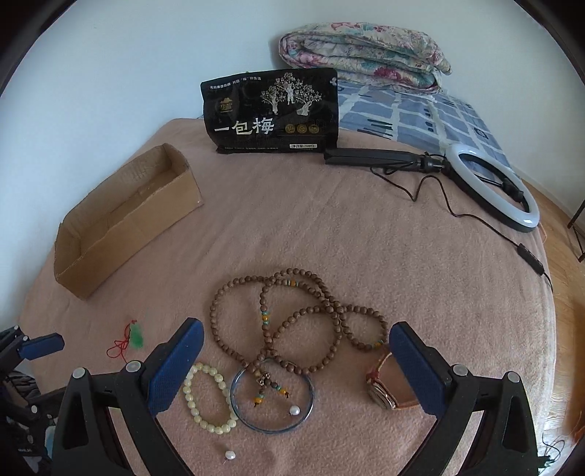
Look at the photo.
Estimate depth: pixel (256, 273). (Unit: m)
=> 0.234 metres, roughly.
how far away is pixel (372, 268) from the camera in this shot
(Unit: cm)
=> That's 22.8 centimetres.
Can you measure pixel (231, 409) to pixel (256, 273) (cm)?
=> About 13.9 centimetres apart.
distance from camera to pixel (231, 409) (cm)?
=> Roughly 15.5 centimetres from the viewpoint.
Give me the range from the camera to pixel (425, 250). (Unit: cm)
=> 23.6 centimetres from the camera.
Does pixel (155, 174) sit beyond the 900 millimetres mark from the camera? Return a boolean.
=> false
